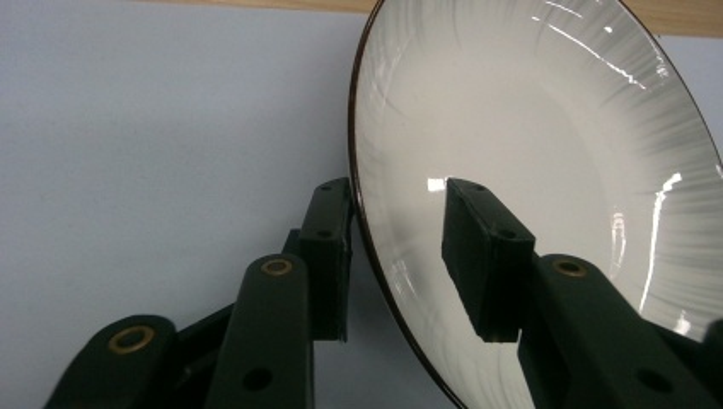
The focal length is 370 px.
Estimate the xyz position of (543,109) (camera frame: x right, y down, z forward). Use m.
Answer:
(0.095, -0.050, 0.192)

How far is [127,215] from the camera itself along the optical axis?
11.2 cm

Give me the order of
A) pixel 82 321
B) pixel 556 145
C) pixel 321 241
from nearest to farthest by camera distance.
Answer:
pixel 321 241 → pixel 82 321 → pixel 556 145

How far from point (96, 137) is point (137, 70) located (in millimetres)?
26

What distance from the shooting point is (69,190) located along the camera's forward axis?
0.355 feet

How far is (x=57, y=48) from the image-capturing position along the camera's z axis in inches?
4.53

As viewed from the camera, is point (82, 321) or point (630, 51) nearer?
point (82, 321)

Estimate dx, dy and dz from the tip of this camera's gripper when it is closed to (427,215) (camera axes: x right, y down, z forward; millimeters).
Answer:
(17, 2, 39)

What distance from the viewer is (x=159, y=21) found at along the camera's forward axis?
12.9 cm

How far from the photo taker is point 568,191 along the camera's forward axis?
0.18 m

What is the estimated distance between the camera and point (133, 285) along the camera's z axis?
0.11m

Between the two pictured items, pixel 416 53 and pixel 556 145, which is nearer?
pixel 416 53

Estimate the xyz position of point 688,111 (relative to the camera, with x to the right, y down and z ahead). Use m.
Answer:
(0.164, -0.047, 0.185)

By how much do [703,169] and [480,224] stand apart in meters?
0.18

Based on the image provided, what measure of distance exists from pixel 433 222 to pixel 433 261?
16 mm

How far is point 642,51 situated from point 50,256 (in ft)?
0.87

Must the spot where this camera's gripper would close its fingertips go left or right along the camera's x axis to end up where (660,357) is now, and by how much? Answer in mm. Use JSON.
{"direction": "right", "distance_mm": 31}

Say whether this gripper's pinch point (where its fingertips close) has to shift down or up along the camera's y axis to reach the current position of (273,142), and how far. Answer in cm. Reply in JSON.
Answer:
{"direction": "up", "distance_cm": 2.5}

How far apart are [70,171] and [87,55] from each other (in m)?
0.04

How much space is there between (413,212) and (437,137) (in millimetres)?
39

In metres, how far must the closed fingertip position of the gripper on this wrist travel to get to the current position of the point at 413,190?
0.04

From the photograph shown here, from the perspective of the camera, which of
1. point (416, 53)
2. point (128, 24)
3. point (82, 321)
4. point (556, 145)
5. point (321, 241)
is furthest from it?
point (556, 145)

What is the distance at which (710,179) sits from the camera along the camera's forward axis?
0.584 ft

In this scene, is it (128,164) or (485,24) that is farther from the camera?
(485,24)

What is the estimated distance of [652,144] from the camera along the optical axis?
19.2 centimetres

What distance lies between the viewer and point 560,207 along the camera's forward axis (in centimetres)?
18.0

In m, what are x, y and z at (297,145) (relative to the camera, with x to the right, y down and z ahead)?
(-0.024, -0.022, 0.138)
